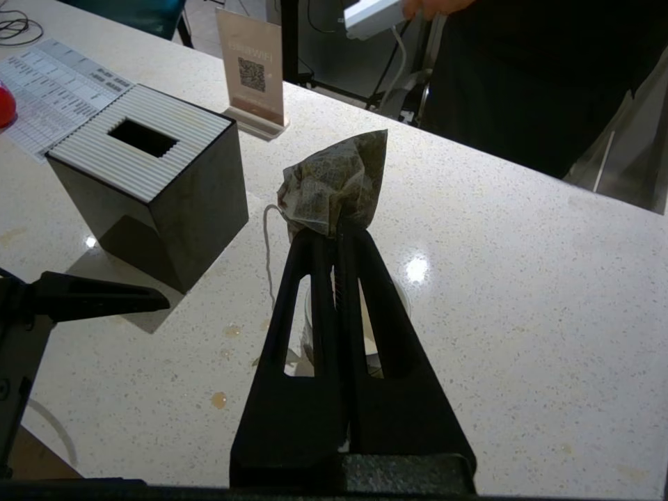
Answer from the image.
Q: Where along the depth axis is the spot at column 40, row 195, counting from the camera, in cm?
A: About 56.9 cm.
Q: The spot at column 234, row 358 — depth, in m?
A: About 0.452 m.
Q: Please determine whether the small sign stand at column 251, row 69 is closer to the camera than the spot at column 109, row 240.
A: No.
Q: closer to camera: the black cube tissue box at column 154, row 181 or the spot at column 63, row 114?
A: The black cube tissue box at column 154, row 181.
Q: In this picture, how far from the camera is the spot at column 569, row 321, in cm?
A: About 49.1 cm.
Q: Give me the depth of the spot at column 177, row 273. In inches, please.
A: About 18.0 in.
